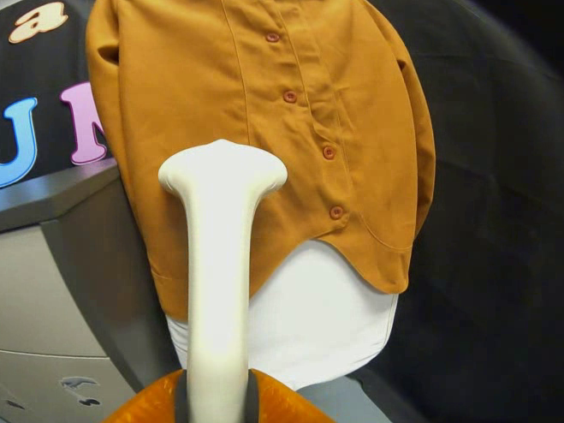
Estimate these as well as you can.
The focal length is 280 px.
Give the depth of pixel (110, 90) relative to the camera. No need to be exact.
Its depth is about 243 millimetres.

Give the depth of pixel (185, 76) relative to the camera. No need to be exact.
Its depth is about 268 millimetres.

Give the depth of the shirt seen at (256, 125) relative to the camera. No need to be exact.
Its depth is about 304 millimetres.

